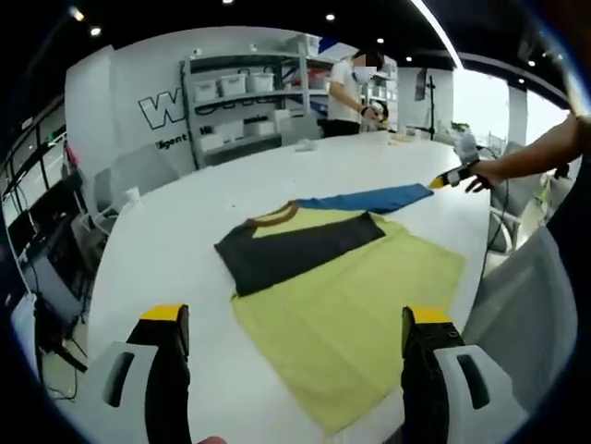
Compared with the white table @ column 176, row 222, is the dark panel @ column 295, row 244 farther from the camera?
No.
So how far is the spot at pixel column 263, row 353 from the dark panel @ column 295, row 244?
Approx. 21.5 cm.
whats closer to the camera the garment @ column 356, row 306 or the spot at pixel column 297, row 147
The garment @ column 356, row 306.
